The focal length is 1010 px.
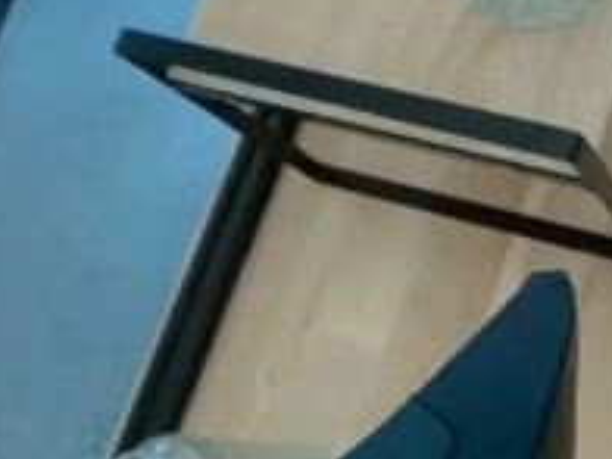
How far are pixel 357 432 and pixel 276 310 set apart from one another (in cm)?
8.2

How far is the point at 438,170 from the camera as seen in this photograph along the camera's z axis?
544mm

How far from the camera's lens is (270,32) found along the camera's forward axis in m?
0.43

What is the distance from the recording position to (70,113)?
1.81 m

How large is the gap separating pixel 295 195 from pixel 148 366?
119 mm

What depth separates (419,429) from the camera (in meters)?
0.07

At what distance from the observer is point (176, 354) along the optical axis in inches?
22.68

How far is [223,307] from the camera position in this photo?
582 mm

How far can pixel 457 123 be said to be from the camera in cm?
34.9

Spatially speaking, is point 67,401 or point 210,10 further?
point 67,401

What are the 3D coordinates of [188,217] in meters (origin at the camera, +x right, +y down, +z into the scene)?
(-0.170, -0.022, 1.638)

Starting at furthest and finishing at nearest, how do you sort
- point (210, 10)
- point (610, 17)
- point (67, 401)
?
point (67, 401) → point (210, 10) → point (610, 17)

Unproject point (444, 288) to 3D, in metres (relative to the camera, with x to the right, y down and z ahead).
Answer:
(0.073, 0.031, 0.527)

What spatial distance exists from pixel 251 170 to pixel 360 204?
0.217 feet

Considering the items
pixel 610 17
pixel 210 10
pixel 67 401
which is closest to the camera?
pixel 610 17

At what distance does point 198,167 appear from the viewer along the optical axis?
1659 millimetres

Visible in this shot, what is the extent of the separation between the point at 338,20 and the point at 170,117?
51.95 inches

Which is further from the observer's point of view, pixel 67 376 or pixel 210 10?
pixel 67 376

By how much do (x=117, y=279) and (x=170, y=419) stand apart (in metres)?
1.12

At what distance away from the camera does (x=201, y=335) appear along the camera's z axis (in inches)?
22.70

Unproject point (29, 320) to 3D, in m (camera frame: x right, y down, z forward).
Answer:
(-0.414, 0.135, 1.728)

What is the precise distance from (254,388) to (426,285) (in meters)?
0.11
